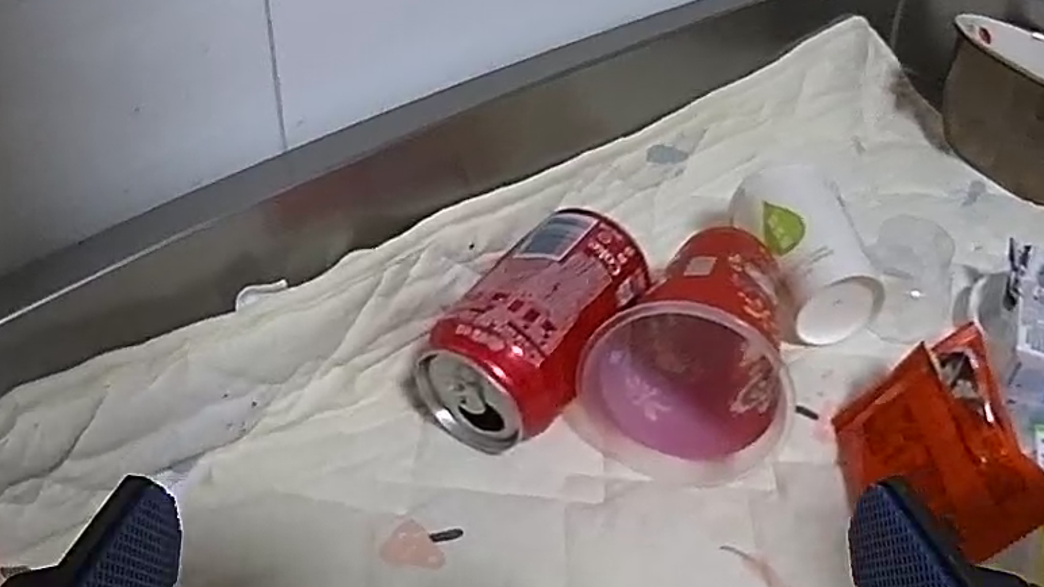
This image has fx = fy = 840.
Looking at this photo, is the red cola can near (503, 355) or the white paper cup near (789, 202) farther from where the picture was taken?
A: the red cola can B: the white paper cup
Answer: B
How wide do my fingers need to spread to hold the red cola can near (503, 355)?
A: 5.8 centimeters B: 3.2 centimeters
Answer: A
Need to know how long the red cola can near (503, 355) is before moving on.
A: 6.2 centimeters B: 12.2 centimeters C: 48.1 centimeters D: 24.2 centimeters
Answer: B
